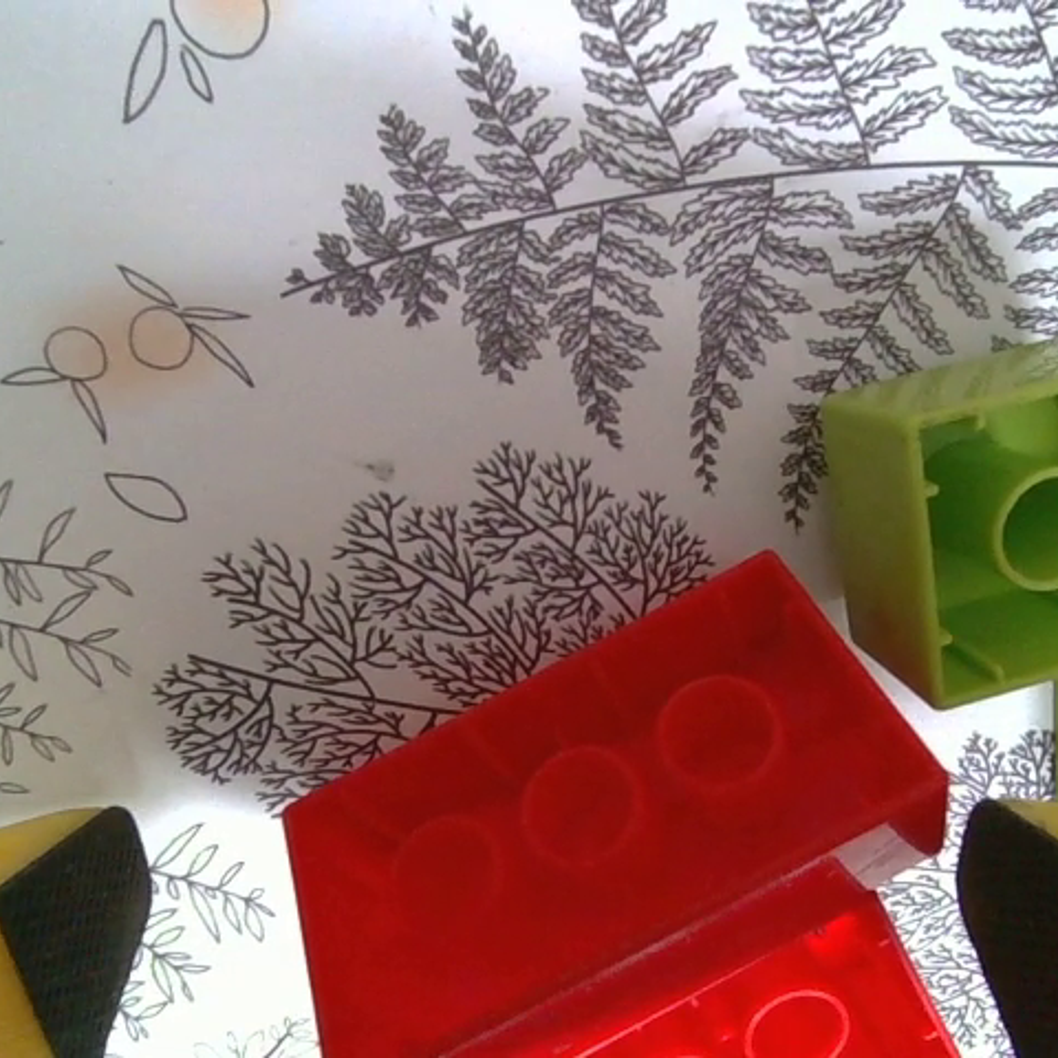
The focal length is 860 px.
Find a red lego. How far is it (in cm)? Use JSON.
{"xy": [523, 882], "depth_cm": 8.3}
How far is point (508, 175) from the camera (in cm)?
9.2
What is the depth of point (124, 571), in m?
0.10
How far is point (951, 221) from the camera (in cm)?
9.9
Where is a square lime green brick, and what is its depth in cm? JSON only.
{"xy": [1023, 490], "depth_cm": 8.6}
